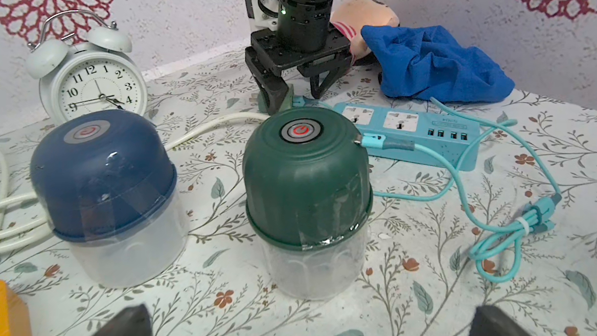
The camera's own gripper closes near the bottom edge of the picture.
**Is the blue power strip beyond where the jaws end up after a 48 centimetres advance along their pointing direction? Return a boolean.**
false

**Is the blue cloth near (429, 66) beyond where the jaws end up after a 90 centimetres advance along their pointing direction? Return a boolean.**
false

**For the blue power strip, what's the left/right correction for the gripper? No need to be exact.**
right 13 centimetres

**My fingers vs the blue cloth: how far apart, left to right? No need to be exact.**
right 15 centimetres

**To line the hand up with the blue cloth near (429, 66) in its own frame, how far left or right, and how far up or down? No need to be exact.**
right 15 centimetres and down 5 centimetres

